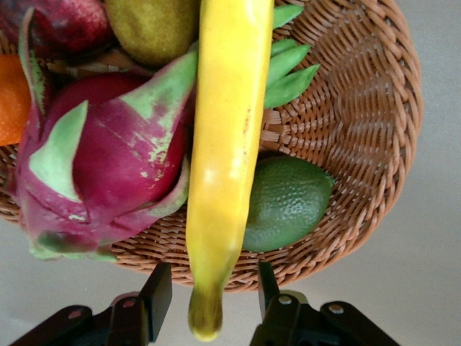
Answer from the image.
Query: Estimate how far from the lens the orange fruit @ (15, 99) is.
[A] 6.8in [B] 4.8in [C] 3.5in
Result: A
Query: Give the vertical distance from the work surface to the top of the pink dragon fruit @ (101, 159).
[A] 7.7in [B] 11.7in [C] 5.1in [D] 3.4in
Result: C
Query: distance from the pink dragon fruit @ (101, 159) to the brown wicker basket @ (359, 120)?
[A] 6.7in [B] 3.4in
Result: A
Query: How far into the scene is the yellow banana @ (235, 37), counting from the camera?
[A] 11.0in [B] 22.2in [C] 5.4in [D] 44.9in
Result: C
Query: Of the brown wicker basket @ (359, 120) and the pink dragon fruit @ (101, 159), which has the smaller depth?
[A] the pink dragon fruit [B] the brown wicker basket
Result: A
